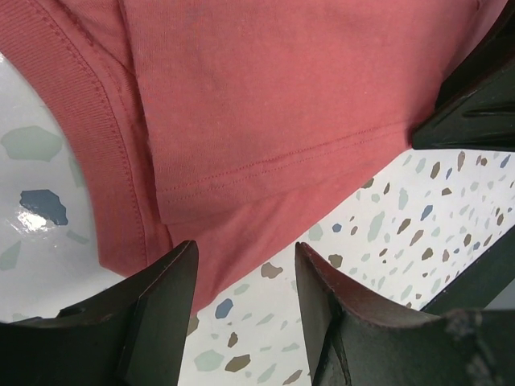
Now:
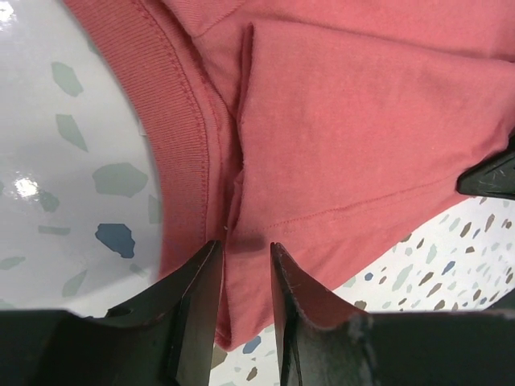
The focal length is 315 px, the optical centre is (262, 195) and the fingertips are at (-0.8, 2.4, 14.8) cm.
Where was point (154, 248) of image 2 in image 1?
[87, 213]
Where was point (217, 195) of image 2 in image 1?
[138, 160]
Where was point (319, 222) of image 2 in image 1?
[249, 175]
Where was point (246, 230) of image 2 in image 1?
[167, 187]
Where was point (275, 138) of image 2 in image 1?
[176, 90]
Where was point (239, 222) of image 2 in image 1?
[156, 179]
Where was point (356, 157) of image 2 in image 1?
[274, 104]
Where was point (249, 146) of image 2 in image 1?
[149, 99]
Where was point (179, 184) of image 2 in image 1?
[95, 152]
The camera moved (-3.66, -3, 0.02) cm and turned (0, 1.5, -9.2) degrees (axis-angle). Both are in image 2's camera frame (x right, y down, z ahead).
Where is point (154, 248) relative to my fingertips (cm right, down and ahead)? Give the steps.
Match in image 1: (87, 213)
Lens distortion: small
With the camera's turn undone = (87, 213) rotated by (0, -1.5, 9.2) degrees = (75, 184)
Shift in x = 75 - 154 = -79 px
Pixels from centre = 75 - 262 = -187 px
Depth = (focal length · move right - pixels from centre · move ahead) / shift = (315 · (-3.66) - (-187) · 0.02) / (-79) = (-1152.9 - (-3.74)) / (-79) = -1149.16 / (-79) = 14.5 cm
Right of the camera = (x - centre x) · depth / focal length = (154 - 262) · 14.5 / 315 = -5.0 cm
Down from the camera = (y - centre y) · depth / focal length = (248 - 195) · 14.5 / 315 = 2.4 cm
From the fingertips = (right, down, depth) - fingertips = (-5.0, 2.4, 14.5) - (-0.8, 2.4, 14.8) = (-4.2, 0.0, -0.3) cm
Would closing now pinch that exact spot? maybe
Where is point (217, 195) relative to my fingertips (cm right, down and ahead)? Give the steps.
Match in image 1: (138, 160)
Lens distortion: small
With the camera's turn undone = (138, 160) rotated by (0, -1.5, 9.2) degrees = (136, 139)
Shift in x = 136 - 217 = -81 px
Pixels from centre = 136 - 262 = -126 px
Depth = (focal length · move right - pixels from centre · move ahead) / shift = (315 · (-3.66) - (-126) · 0.02) / (-81) = (-1152.9 - (-2.52)) / (-81) = -1150.38 / (-81) = 14.2 cm
Right of the camera = (x - centre x) · depth / focal length = (217 - 262) · 14.2 / 315 = -2.0 cm
Down from the camera = (y - centre y) · depth / focal length = (195 - 195) · 14.2 / 315 = 0.0 cm
From the fingertips = (right, down, depth) - fingertips = (-2.0, 0.0, 14.2) - (-0.8, 2.4, 14.8) = (-1.2, -2.4, -0.6) cm
Would closing now pinch that exact spot? no
